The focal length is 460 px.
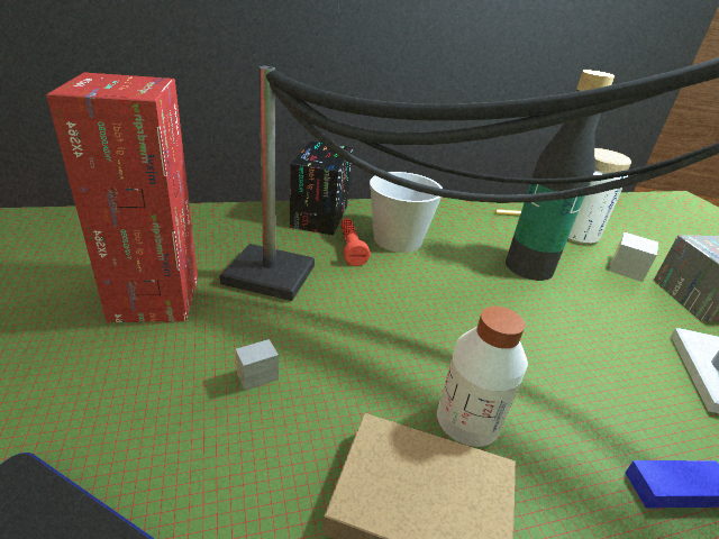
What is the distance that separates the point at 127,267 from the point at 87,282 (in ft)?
0.364

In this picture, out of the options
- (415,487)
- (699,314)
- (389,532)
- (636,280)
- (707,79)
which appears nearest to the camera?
(389,532)

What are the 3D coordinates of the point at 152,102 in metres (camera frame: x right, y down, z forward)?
(-0.147, -0.118, 0.326)

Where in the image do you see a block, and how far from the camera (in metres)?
(634, 256), 0.572 metres

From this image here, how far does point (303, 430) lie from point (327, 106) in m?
0.266

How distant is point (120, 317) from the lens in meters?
0.424

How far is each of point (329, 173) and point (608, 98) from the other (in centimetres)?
31.0

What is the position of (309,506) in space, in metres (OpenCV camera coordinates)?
(-0.033, 0.155, 0.300)

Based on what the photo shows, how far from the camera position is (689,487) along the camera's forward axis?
323mm

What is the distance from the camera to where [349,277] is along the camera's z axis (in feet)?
1.723

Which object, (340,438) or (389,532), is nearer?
(389,532)

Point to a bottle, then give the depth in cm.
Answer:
[483,378], 31.4 cm

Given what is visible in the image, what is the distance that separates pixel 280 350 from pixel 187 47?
472mm

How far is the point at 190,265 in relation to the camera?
1.492 ft

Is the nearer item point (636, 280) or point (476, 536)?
point (476, 536)

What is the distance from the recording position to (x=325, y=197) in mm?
575

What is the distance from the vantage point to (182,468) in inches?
12.35

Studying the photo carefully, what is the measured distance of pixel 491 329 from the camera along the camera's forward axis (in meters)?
0.307

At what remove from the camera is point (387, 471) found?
303 millimetres

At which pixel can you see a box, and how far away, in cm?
(129, 191), 36.0 cm
